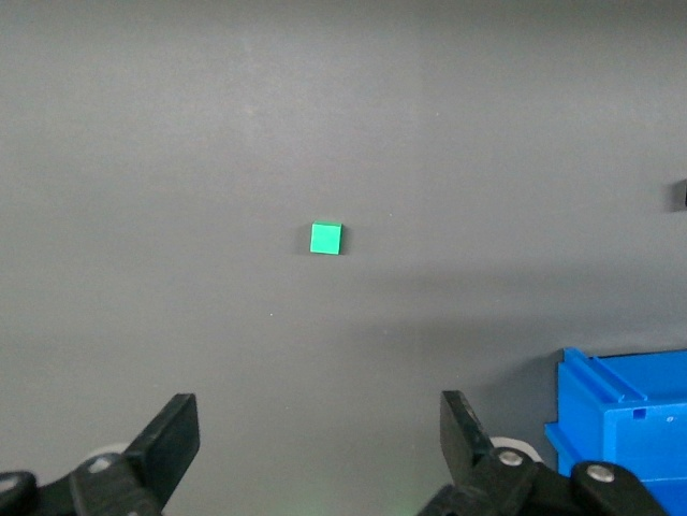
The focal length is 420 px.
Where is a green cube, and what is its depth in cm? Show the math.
Position in the image: (325, 241)
Edges: (324, 252), (327, 221)
Apparent size = √((327 − 324)² + (252 − 221)²) = 31 px
True size ≈ 4.1 cm
Distance from the camera = focal length × true size ÷ apparent size = 420 × 4.1 ÷ 31 = 55.5 cm
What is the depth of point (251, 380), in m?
0.598
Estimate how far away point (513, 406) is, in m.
0.592
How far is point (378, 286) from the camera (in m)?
0.564
